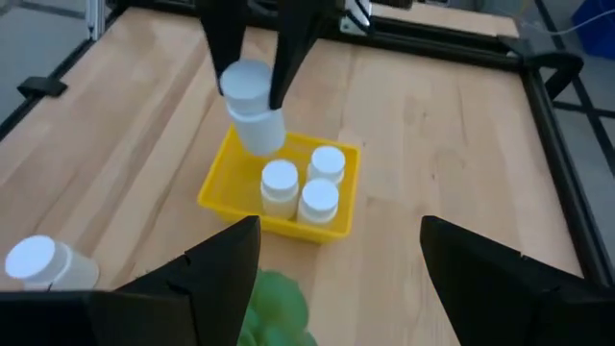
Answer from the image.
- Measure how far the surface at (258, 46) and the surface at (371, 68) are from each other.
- Looks like 19.5 centimetres.
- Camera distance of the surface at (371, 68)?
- It's about 52.1 centimetres away.
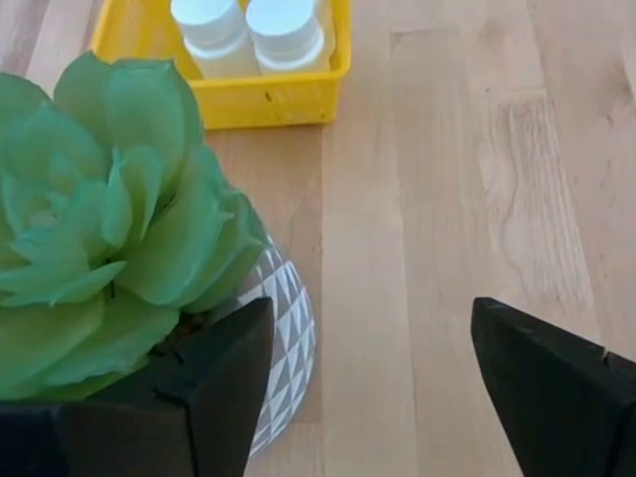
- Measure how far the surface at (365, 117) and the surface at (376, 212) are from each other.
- Looks like 6.7 centimetres.
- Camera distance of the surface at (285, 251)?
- It's about 24.9 centimetres away.
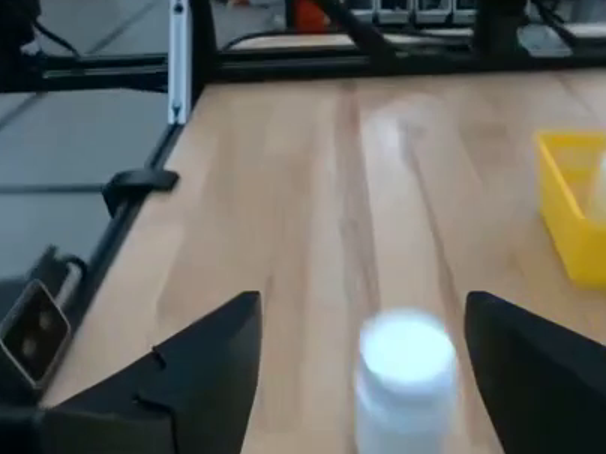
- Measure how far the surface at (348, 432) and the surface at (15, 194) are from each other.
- Looks like 203.9 centimetres.
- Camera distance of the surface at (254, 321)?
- It's about 9.5 centimetres away.
